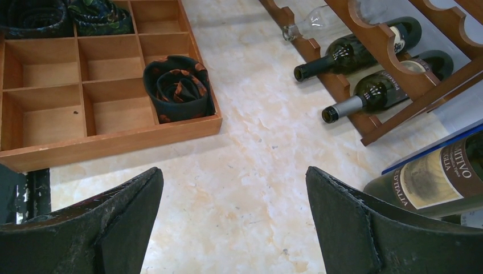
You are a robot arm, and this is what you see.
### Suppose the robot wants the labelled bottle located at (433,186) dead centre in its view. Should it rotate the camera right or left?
Right

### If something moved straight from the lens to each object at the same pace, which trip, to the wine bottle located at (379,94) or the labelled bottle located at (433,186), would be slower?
The wine bottle

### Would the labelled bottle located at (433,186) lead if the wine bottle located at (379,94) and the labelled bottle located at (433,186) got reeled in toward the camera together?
Yes

